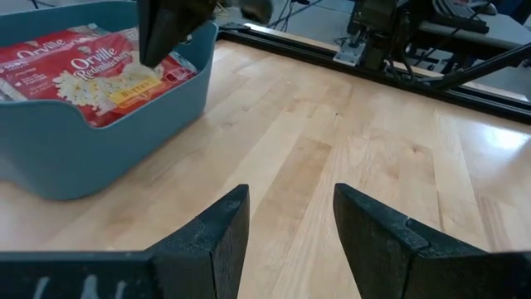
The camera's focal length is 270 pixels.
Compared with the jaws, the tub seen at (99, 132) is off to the left.
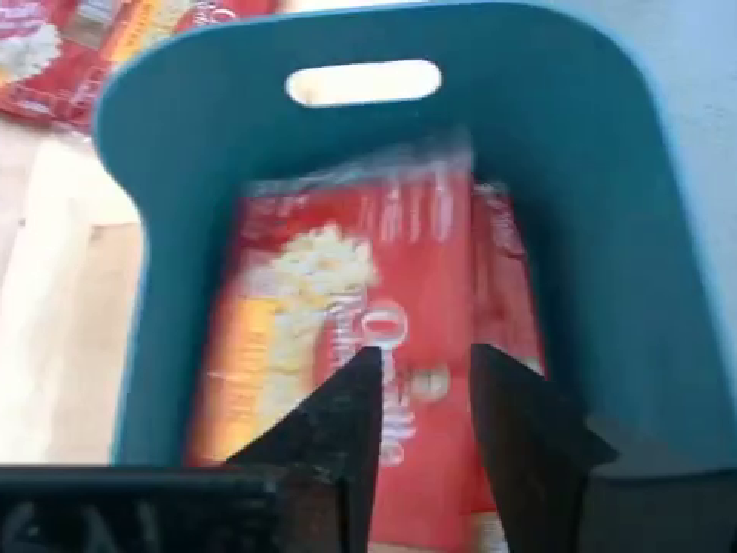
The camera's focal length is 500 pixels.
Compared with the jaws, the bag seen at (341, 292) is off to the left.
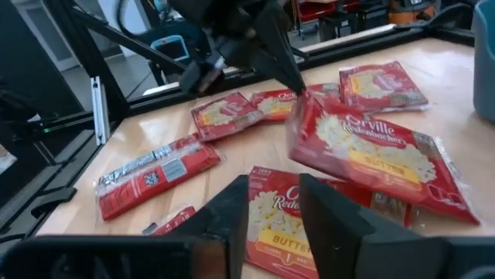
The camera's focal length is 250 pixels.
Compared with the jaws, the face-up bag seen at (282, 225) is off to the right.
